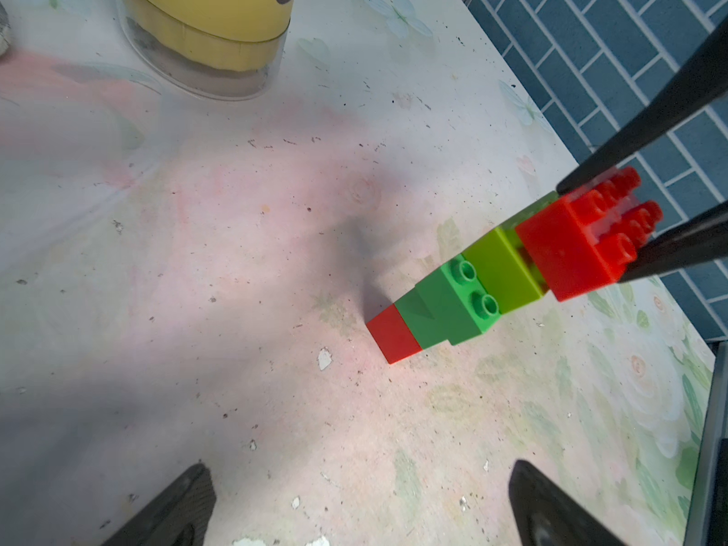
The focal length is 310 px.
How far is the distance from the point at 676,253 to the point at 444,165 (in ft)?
0.86

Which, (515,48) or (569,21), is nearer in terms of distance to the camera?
(569,21)

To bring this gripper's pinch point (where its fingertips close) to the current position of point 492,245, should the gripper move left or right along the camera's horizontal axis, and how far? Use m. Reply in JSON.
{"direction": "right", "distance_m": 0.054}

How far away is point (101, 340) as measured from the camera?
0.477ft

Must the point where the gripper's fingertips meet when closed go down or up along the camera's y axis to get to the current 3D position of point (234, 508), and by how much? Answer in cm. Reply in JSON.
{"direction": "down", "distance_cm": 5.0}

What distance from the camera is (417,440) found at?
19.6 cm

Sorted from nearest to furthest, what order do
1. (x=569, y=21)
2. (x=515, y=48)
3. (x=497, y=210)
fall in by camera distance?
(x=497, y=210)
(x=569, y=21)
(x=515, y=48)

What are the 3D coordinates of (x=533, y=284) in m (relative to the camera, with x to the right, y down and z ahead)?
(0.066, 0.005, 0.121)

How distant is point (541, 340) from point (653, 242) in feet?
0.73

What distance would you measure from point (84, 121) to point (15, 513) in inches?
7.43

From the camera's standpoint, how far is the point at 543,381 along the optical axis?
0.893 feet

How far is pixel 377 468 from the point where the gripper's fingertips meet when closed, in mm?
102

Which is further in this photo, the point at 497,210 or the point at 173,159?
the point at 497,210

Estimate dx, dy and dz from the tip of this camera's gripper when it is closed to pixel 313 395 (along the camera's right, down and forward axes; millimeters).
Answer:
(-29, 13, 87)

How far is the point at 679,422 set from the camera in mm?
351

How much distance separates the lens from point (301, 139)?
0.26m

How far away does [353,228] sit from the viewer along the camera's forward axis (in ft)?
0.80

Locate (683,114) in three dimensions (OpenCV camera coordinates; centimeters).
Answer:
(8.0, -3.7, 8.1)

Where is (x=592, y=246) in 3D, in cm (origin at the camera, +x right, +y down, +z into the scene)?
(6.9, -0.7, 9.5)

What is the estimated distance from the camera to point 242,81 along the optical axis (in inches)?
8.80

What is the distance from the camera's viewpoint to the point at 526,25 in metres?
0.57

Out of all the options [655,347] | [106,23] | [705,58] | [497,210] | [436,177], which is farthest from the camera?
[655,347]

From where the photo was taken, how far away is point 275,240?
0.21 metres

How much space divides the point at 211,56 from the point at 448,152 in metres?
0.24

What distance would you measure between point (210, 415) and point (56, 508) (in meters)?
0.06

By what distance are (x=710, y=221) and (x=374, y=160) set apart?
230mm

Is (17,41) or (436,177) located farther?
(436,177)
